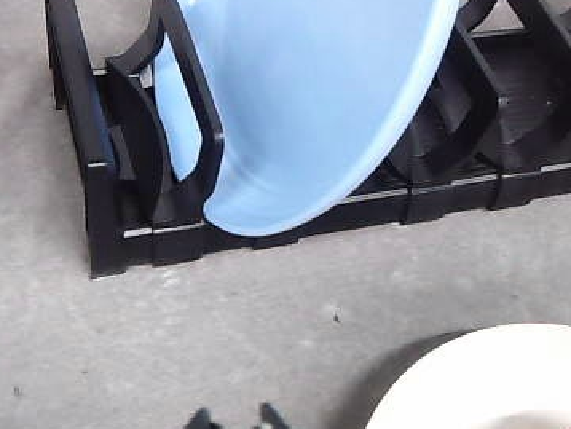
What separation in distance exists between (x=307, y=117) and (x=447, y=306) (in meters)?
0.121

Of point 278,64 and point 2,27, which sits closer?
point 278,64

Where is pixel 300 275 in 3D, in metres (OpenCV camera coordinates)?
(0.007, 0.029, 0.351)

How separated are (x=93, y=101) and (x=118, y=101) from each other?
0.256 feet

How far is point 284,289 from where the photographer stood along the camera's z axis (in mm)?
345

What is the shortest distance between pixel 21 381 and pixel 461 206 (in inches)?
9.22

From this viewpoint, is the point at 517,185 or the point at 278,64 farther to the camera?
the point at 517,185

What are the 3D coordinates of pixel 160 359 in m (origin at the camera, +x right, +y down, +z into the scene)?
(-0.055, 0.063, 0.311)

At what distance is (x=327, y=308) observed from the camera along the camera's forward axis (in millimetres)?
343

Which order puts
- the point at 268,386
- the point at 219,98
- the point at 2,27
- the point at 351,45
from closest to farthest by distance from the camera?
the point at 351,45 → the point at 268,386 → the point at 219,98 → the point at 2,27

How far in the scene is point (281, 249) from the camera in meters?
0.358

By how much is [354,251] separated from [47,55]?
0.664 ft

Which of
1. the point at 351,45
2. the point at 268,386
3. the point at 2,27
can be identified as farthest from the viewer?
the point at 2,27

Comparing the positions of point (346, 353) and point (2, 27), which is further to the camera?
point (2, 27)

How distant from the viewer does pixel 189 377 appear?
30.9 centimetres

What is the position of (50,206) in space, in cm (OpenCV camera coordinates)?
(-11.4, -0.4, 34.5)

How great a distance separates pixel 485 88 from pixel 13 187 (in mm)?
228

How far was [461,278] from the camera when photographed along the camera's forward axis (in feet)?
1.213

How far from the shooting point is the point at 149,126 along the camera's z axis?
1.144ft

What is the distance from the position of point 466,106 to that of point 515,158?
0.037m

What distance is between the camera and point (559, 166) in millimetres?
393

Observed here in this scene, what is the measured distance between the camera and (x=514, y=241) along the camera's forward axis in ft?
1.277

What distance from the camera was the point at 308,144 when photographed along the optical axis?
30.6 cm
